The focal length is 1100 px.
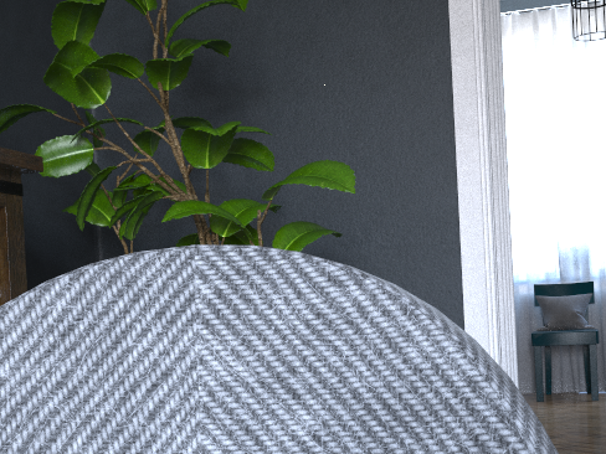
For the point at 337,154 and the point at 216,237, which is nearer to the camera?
the point at 216,237

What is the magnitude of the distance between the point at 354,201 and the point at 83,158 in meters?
1.20

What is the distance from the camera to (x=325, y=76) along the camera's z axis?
4.00 m

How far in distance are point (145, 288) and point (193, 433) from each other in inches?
4.5

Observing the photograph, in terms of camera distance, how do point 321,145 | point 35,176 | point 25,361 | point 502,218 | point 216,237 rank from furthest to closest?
point 502,218
point 321,145
point 35,176
point 216,237
point 25,361

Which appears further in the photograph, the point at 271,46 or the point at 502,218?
the point at 502,218

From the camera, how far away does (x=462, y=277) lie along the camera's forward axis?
150 inches

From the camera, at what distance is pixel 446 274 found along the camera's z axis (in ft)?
12.7

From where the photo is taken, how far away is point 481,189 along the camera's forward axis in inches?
150

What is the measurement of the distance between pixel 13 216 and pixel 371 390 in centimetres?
209

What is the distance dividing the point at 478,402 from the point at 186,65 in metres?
2.33

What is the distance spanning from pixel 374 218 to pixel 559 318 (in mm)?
4247

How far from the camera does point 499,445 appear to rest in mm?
708

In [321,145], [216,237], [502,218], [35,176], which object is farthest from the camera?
[502,218]

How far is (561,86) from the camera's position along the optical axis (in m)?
8.29

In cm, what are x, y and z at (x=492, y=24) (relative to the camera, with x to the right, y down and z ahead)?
(78, -84, 478)

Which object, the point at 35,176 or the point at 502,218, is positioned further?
the point at 502,218

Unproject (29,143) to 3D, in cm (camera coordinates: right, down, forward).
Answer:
(-93, -29, 371)

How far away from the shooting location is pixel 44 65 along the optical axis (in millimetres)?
3873

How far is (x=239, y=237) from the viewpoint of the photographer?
310 centimetres

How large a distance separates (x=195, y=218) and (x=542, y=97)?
18.9 feet

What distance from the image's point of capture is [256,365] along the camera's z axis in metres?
0.80

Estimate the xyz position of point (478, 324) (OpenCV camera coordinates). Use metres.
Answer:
(0.59, 0.33, 3.79)
